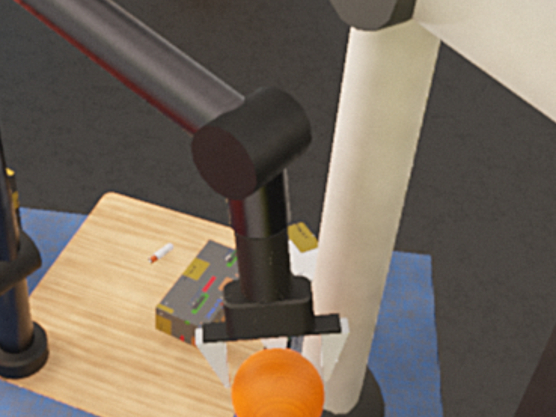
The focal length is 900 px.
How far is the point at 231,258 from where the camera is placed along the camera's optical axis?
4.159 ft

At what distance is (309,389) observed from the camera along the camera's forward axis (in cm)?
77.5

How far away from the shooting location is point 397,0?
634 millimetres

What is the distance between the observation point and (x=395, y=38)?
0.69m

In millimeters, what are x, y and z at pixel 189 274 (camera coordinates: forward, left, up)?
(1236, 122, -91)

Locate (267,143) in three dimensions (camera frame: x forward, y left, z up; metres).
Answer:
(0.643, 0.008, 0.046)

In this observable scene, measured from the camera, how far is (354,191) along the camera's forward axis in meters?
0.79

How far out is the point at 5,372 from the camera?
3.670ft

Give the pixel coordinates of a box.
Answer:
[198,294]

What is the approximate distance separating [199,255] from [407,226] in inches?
49.51

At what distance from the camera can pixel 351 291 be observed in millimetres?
868

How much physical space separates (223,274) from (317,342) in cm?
33.4

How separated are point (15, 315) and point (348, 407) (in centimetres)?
41.2

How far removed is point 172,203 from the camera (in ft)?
7.94
